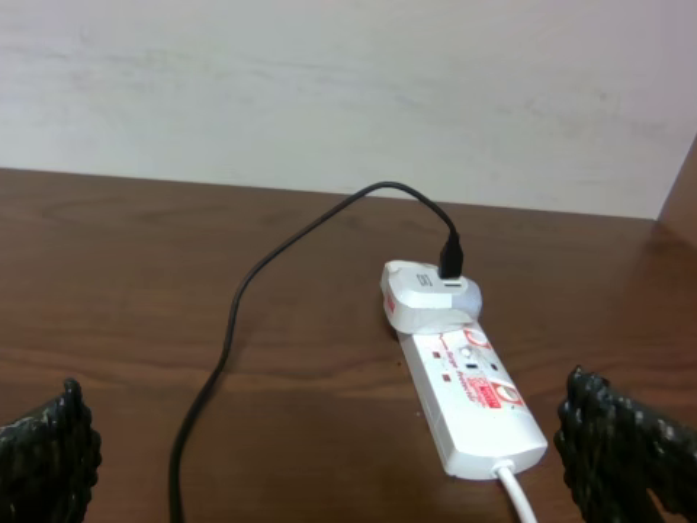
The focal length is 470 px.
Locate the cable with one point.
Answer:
(237, 304)

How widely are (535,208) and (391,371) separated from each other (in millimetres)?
431

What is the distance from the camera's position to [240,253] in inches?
18.17

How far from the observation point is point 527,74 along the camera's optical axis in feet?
1.904

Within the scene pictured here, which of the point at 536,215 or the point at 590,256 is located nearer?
the point at 590,256

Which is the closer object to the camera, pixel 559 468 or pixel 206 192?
pixel 559 468

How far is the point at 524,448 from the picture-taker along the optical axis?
280mm

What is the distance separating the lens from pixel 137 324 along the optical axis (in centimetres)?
35.3

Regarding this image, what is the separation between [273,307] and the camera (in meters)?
0.395

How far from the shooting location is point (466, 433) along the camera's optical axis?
282 millimetres

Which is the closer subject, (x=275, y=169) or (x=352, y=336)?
(x=352, y=336)

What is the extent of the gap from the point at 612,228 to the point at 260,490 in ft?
1.942

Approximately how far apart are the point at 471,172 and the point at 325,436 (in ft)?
1.475

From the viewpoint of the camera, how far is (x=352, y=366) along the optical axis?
348mm

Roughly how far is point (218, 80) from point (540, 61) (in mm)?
383

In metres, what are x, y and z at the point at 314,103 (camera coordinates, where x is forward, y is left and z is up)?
(0.564, 0.042, 0.189)

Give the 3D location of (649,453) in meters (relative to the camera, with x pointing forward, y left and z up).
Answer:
(0.074, -0.046, -0.029)

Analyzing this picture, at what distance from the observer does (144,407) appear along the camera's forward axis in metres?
0.288
